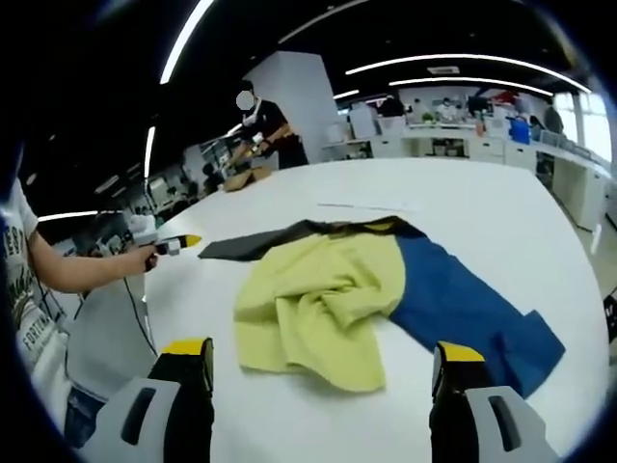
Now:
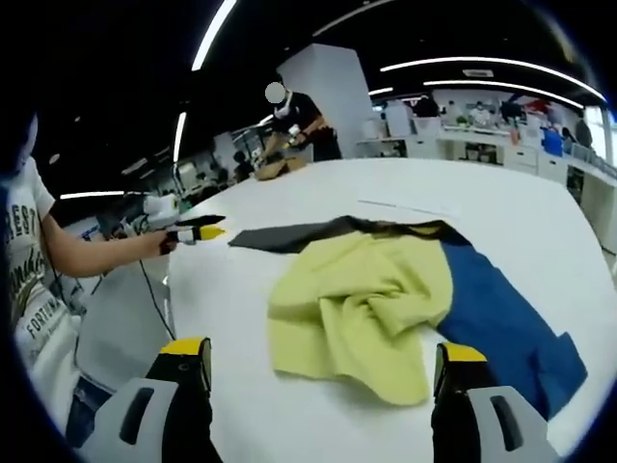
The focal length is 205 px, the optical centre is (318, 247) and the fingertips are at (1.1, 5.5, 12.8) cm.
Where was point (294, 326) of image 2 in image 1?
[257, 326]
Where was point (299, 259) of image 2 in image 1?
[259, 265]
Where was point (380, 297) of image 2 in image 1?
[332, 293]
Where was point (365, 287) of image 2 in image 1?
[319, 285]
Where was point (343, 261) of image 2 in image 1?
[300, 263]
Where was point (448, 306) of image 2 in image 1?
[400, 295]
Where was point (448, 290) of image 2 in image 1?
[400, 281]
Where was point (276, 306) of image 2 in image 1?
[239, 309]
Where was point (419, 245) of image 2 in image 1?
[374, 241]
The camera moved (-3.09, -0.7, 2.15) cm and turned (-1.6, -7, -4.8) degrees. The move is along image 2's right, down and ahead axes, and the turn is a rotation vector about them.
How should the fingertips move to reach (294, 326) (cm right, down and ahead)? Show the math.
In image 1: (257, 326)
Lens distortion: too large to triangulate
Estimated depth ≈ 26.3 cm
Right of the camera ≈ -3.3 cm
Down from the camera ≈ 10.7 cm
From the fingertips = (right, down, depth) - fingertips = (-3.3, 10.7, 26.3) - (1.1, 5.5, 12.8) = (-4.4, 5.2, 13.5) cm
Between the fingers? no
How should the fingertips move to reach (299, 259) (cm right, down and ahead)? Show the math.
In image 1: (259, 265)
Lens distortion: too large to triangulate
Estimated depth ≈ 35.6 cm
Right of the camera = (x - centre x) × depth / focal length = (299 - 318) × 35.6 / 205 = -3.3 cm
Down from the camera = (y - centre y) × depth / focal length = (259 - 247) × 35.6 / 205 = 2.1 cm
From the fingertips = (right, down, depth) - fingertips = (-3.3, 2.1, 35.6) - (1.1, 5.5, 12.8) = (-4.4, -3.4, 22.8) cm
Between the fingers? no
